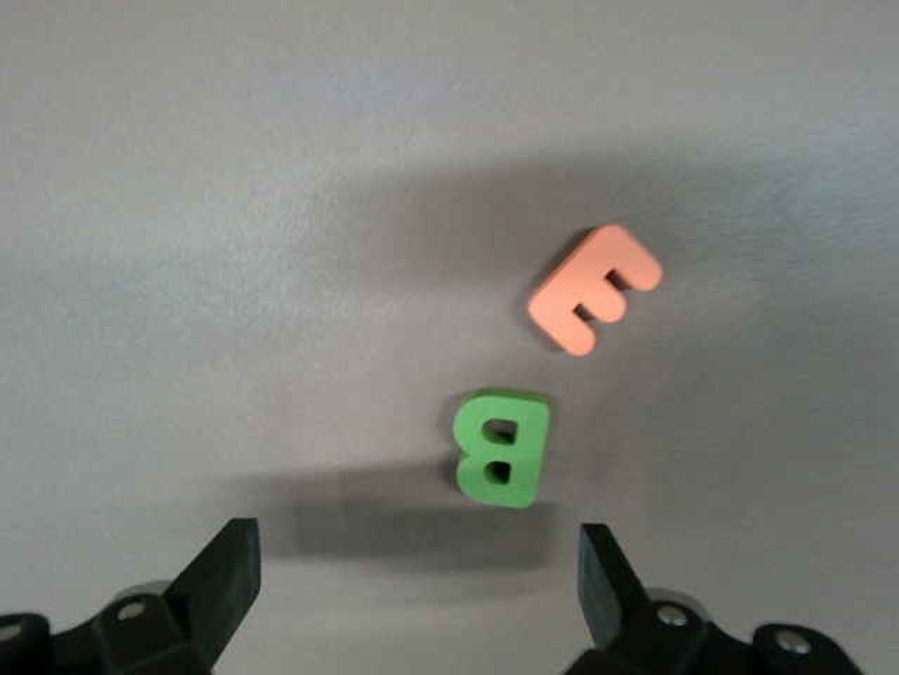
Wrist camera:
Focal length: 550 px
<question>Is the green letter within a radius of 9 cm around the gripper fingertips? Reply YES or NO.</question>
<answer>YES</answer>
